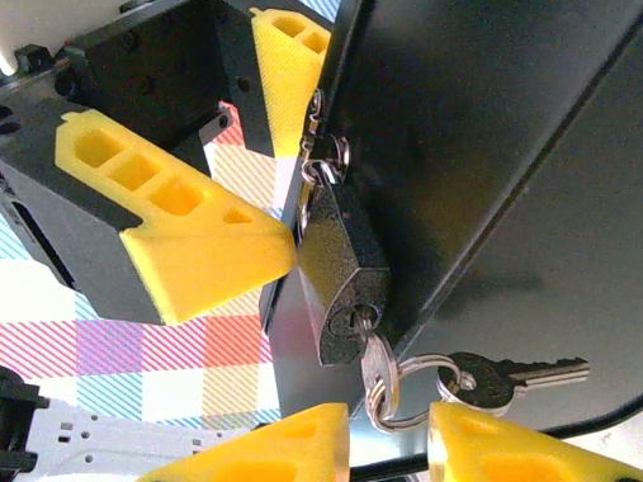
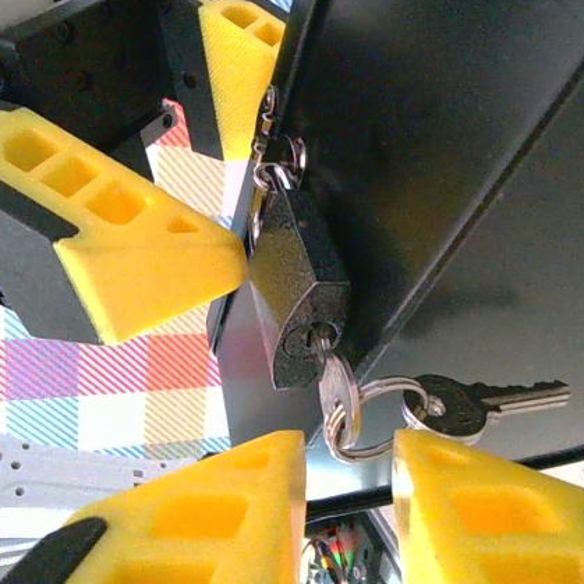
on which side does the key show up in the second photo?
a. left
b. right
b
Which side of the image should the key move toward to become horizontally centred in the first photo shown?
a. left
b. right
a
